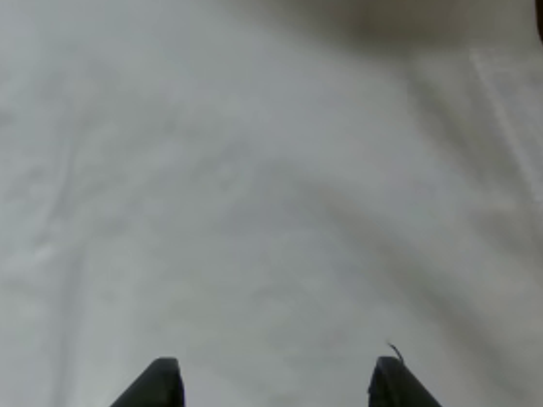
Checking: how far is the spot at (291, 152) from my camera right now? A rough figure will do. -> 20 centimeters.
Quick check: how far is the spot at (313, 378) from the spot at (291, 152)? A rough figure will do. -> 7 centimeters.
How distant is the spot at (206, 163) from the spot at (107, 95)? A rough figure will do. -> 4 centimeters.
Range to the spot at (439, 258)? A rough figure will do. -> 19 centimeters.
